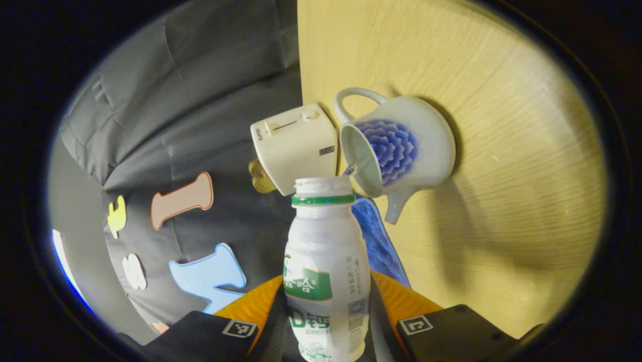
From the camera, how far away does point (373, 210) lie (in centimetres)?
35.8

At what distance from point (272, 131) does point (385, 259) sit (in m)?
0.40

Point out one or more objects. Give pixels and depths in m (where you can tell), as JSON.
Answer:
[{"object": "blue cloth coaster", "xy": [377, 243], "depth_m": 0.372}, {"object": "white plastic water bottle", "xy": [326, 254]}]

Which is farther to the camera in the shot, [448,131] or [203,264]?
[203,264]

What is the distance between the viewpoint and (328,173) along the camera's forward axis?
51.3 centimetres

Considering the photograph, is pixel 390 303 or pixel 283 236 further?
pixel 283 236

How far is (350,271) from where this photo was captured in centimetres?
9.5

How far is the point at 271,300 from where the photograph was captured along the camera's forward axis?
0.289 feet

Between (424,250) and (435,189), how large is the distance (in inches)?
4.51

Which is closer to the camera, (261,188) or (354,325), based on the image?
(354,325)

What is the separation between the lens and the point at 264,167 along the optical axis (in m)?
0.39

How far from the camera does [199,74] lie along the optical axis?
1.765 ft

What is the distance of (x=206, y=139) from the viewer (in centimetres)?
66.7

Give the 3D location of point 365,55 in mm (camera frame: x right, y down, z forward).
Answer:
(53, -179, 180)

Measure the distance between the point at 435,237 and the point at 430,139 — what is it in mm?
148

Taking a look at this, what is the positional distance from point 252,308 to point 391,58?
0.26 meters

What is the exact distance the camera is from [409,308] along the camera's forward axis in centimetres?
7.1

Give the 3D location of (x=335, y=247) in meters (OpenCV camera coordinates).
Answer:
(0.008, 0.040, 0.095)
